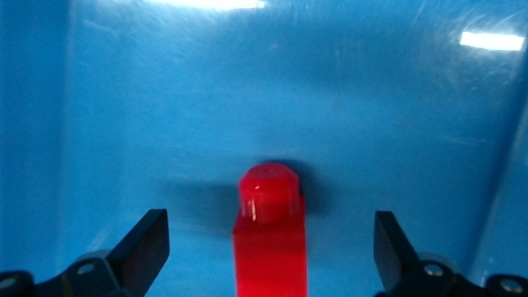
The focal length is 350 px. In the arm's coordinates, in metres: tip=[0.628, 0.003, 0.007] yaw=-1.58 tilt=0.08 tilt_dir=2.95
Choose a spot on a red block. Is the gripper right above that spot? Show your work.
Red block: pixel (269, 245)
Going straight down, the gripper lands at: (271, 232)
Gap right in the picture ≈ 0.001 m
Gap up in the picture ≈ 0.005 m, after correcting for the viewing angle (in raw pixels, the point is below the landing spot)
Picture right, in the arm's axes = (cos(yaw), sin(yaw)) = (cos(-1.58), sin(-1.58)) = (-0.009, -1.000)
Picture up, in the arm's axes = (-sin(yaw), cos(yaw)) = (1.000, -0.009)
Move = gap right · picture right + gap up · picture up = 0.001 · (-0.009, -1.000) + 0.005 · (1.000, -0.009) = (0.005, -0.001) m
New position = tip + move = (0.628, 0.003) + (0.005, -0.001) = (0.633, 0.002) m
Length of the move = √(0.005² + (-0.001)²) = 0.005 m
Lined up (within 0.02 m)? 0.005 < 0.02, so yes
